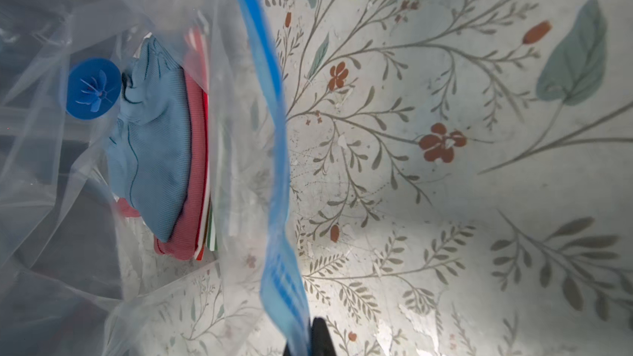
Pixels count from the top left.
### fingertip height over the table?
6.3 cm

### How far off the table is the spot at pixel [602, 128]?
0.0 cm

